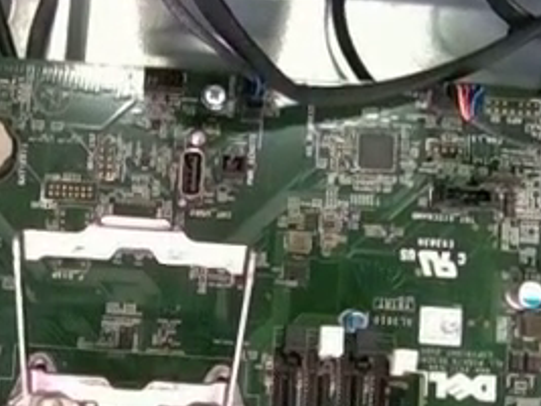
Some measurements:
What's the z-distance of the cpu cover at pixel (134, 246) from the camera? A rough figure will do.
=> ~245 mm.
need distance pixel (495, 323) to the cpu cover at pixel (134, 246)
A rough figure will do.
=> ~114 mm.
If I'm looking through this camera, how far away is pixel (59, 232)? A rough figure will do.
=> ~242 mm.
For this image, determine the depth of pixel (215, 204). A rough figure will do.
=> ~252 mm.
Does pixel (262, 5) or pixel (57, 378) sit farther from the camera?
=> Pixel (262, 5).
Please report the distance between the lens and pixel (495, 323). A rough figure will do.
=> ~259 mm.
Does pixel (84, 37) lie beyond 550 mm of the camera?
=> No.
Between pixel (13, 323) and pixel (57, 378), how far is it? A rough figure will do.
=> ~23 mm.
